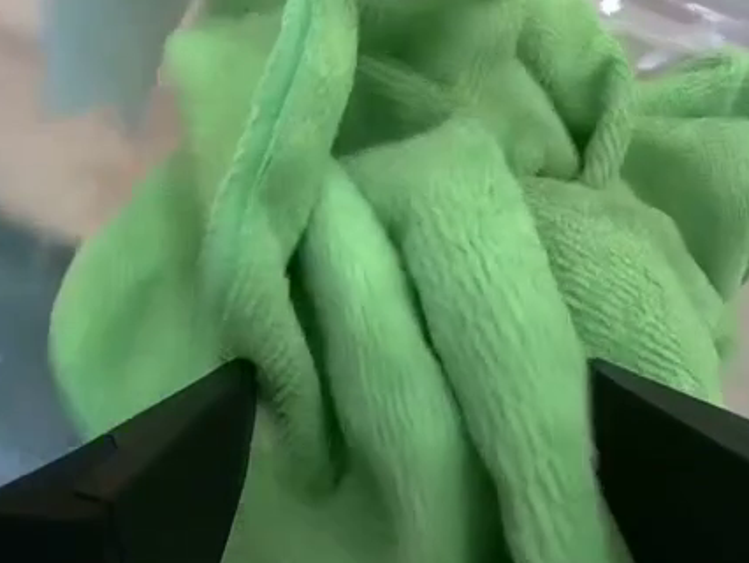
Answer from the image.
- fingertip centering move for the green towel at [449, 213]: Right by 0.4 cm, then up by 3.2 cm
